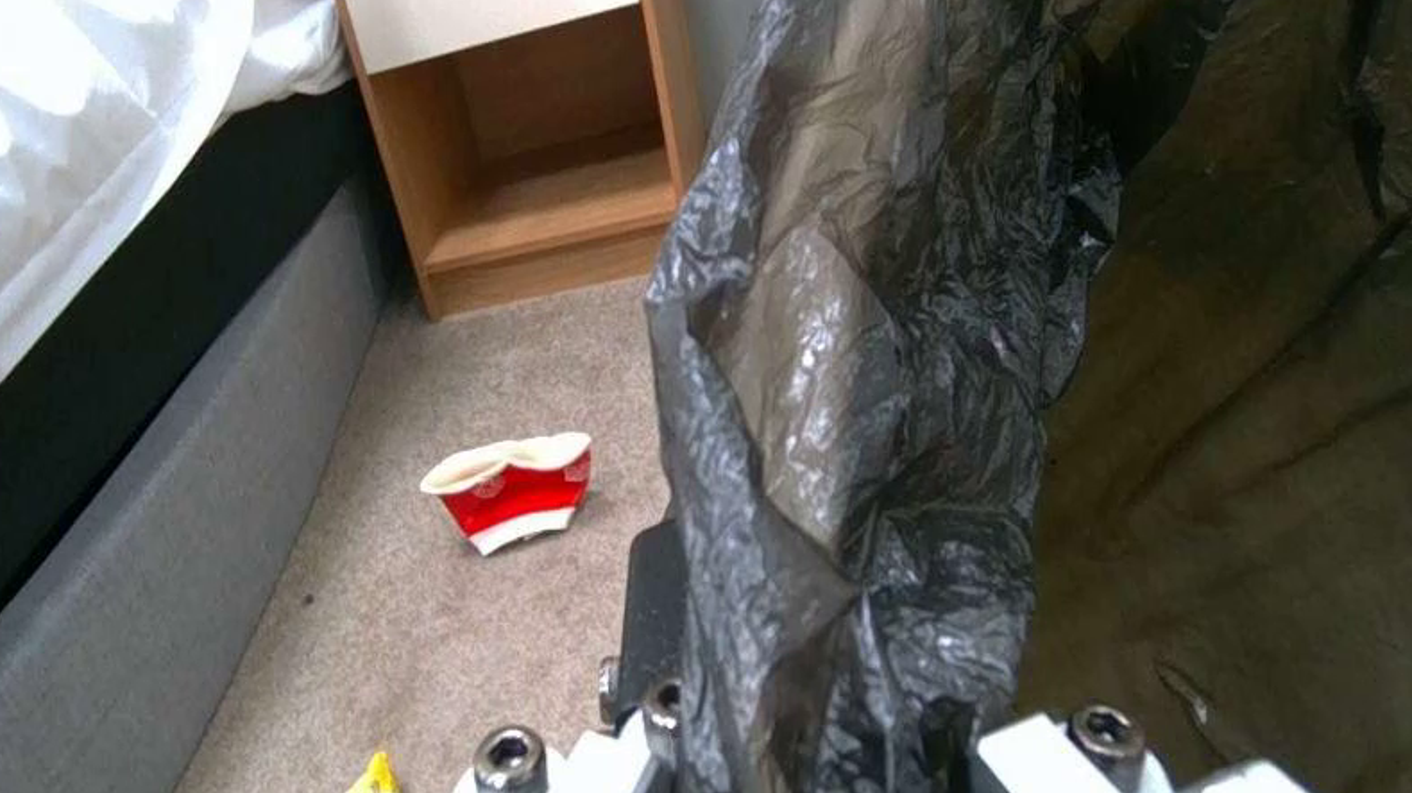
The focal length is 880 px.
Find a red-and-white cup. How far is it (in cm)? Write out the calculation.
Pixel: (507, 493)
Endpoints: (500, 443), (523, 537)
Span in the image = sqrt((523 - 500)^2 + (537 - 443)^2) = 97 px
Physical span: about 8.1 cm
Distance from the camera = focal length * physical span / span in the image = 880 * 8.1 / 97 = 73.5 cm
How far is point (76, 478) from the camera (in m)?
0.695
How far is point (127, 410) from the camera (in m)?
0.749
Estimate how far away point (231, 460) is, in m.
0.816
